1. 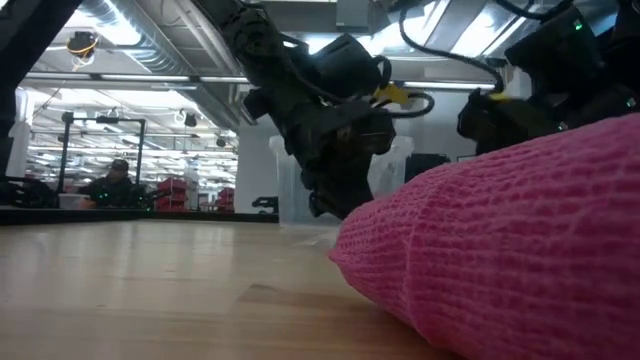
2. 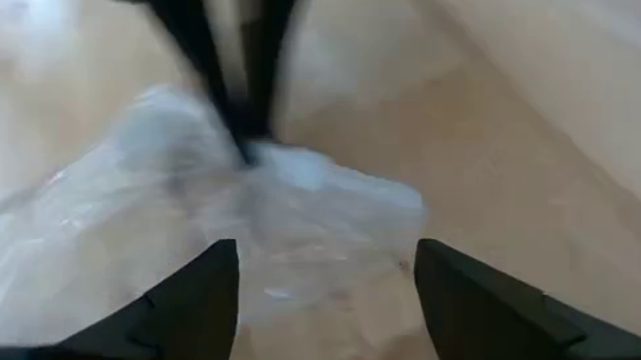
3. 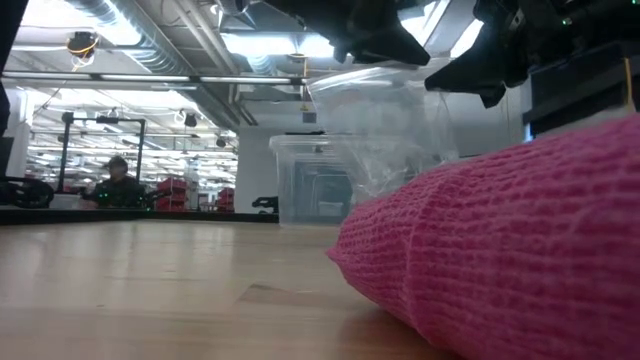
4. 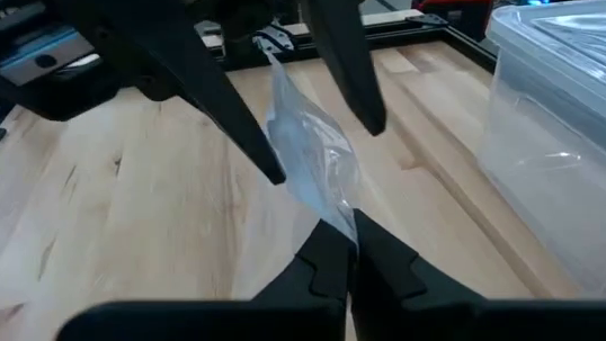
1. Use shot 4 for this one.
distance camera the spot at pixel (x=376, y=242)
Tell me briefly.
Somewhere near 8.1 centimetres.
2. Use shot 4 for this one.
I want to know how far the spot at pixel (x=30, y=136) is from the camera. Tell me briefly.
Its depth is about 49.2 centimetres.
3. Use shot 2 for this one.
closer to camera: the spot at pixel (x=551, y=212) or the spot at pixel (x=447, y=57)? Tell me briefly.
The spot at pixel (x=551, y=212), it seems.
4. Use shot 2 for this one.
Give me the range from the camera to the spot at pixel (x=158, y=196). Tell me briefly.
It's roughly 17.2 centimetres from the lens.
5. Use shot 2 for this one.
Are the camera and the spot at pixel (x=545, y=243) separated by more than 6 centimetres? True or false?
True.
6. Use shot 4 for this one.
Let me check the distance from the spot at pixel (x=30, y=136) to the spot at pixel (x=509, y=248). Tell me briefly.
Best guess: 58.3 centimetres.
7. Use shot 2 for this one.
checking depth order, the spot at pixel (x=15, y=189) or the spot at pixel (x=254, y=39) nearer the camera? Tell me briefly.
The spot at pixel (x=254, y=39) is nearer the lens.
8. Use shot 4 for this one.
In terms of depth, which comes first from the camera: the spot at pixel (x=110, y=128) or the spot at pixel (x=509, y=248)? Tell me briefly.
Should be the spot at pixel (x=509, y=248).
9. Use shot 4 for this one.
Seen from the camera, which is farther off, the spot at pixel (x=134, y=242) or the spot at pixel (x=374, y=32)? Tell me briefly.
The spot at pixel (x=374, y=32) lies farther out.
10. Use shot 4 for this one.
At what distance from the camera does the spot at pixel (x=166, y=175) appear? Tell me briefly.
41.4 centimetres from the camera.
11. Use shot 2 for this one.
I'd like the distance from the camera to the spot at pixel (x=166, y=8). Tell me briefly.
Approximately 12.3 centimetres.
